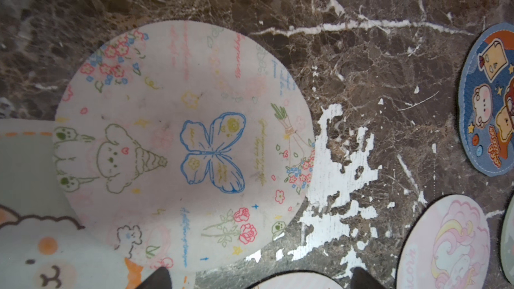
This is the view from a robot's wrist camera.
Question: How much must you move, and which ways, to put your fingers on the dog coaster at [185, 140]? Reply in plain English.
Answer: Roughly 55 mm to the left, 43 mm up and 68 mm forward.

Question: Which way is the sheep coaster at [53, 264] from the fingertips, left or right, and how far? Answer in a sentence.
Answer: It comes to 131 mm to the left.

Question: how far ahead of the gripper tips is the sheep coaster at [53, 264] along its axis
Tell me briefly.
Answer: About 19 mm, forward only.

